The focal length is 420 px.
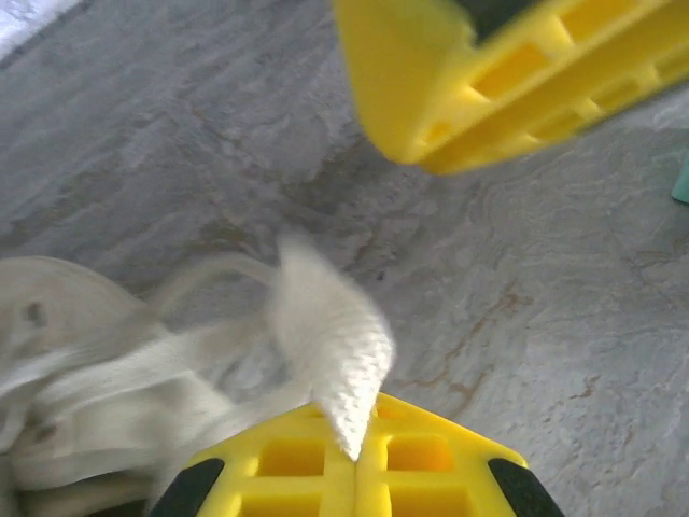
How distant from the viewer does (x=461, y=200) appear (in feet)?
0.79

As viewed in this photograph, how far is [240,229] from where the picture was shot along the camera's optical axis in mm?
255

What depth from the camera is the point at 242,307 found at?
0.23 m

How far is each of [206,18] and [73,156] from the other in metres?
0.19

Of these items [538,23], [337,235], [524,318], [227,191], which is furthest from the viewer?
[227,191]

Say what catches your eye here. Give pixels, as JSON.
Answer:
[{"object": "lace", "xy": [328, 334]}]

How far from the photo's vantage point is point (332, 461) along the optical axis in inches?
2.50

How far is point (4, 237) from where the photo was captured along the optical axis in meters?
0.28

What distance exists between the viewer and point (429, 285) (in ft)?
0.70

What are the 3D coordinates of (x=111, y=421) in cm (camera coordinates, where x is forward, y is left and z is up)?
(13.6, 7.8, -5.3)

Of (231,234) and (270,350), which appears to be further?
(231,234)

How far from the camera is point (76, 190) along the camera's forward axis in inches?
11.79

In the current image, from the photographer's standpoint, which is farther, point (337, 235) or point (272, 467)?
point (337, 235)

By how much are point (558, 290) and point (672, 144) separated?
119mm

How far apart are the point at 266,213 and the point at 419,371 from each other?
13.1 cm

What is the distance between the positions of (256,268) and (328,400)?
0.17 metres

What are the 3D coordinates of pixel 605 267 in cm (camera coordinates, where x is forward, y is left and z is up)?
(20.4, -12.5, -0.4)

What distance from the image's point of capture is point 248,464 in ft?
0.21
